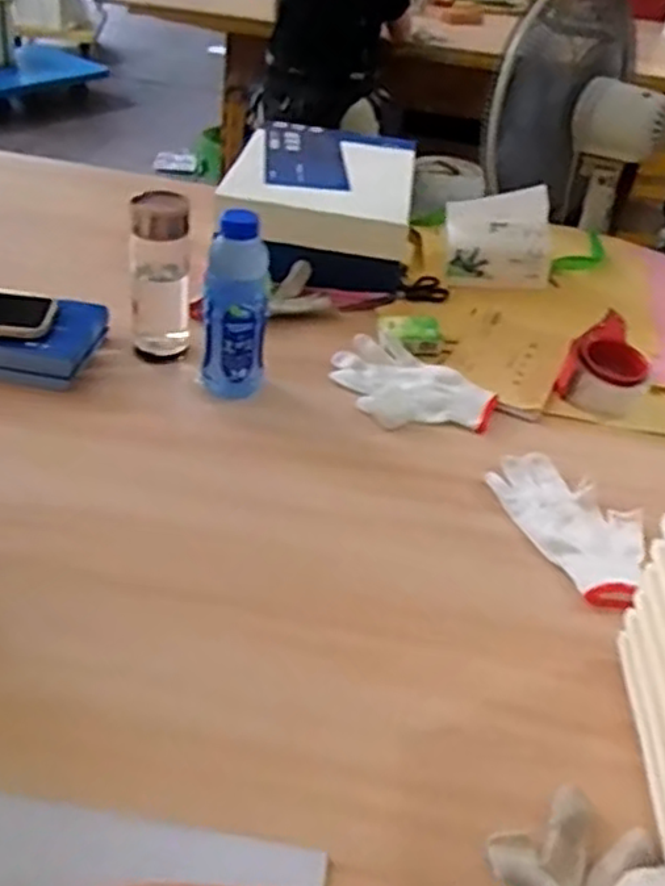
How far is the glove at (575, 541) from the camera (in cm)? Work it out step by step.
Edge pixels: (503, 461), (634, 597)
True size ≈ 18.2 cm
Size in the image = √((634 - 503)² + (597 - 461)²) = 189 px
Focal length ≈ 820 px
Distance = focal length · true size / size in the image = 820 · 18.2 / 189 = 79.0 cm
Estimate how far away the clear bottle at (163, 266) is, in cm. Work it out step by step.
Edge pixels: (159, 190), (159, 363)
True size ≈ 19.8 cm
Size in the image = 363 - 190 = 173 px
Distance = focal length · true size / size in the image = 820 · 19.8 / 173 = 93.8 cm
